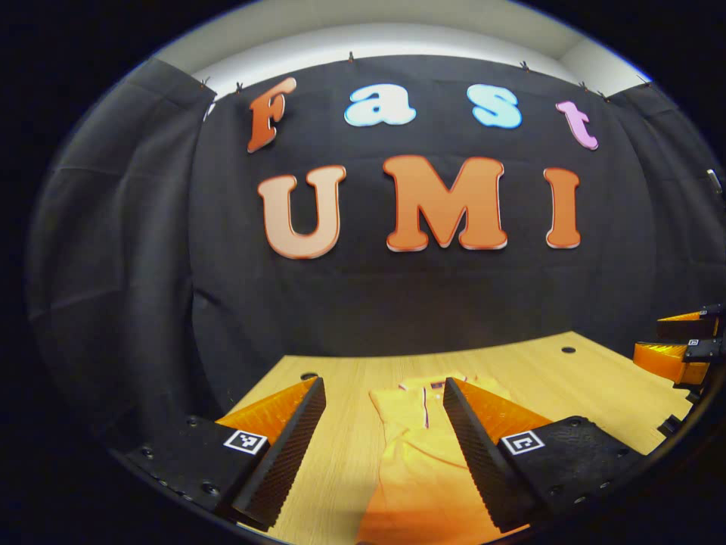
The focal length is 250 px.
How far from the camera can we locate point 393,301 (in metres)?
0.750

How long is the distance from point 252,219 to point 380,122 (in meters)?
0.577

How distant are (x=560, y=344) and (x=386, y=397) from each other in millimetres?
669

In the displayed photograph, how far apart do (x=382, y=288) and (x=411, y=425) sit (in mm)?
463

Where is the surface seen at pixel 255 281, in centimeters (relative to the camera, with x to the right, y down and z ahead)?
(-37.8, 3.5, 78.9)

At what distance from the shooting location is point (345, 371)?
707 mm

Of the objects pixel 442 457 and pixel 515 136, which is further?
pixel 515 136

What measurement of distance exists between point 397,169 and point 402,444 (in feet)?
2.679

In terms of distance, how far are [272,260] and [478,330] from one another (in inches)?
29.26

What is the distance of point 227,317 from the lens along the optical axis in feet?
2.517

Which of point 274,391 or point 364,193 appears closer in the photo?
point 274,391

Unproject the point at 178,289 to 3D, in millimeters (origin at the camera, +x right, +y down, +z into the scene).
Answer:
(-643, 61, 661)

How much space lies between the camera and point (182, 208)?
719mm

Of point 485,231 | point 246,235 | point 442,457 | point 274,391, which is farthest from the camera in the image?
point 246,235

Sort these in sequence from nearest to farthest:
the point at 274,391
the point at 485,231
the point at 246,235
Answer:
the point at 274,391, the point at 485,231, the point at 246,235

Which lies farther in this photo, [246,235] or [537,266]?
[246,235]

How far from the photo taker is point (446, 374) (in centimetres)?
61.9

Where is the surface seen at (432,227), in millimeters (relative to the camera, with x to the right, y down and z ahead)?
(210, -156, 699)

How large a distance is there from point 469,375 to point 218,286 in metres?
0.891

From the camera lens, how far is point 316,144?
2.339 feet

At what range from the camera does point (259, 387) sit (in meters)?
0.599

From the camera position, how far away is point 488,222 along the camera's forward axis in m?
0.665

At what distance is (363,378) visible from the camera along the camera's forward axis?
65.2 centimetres
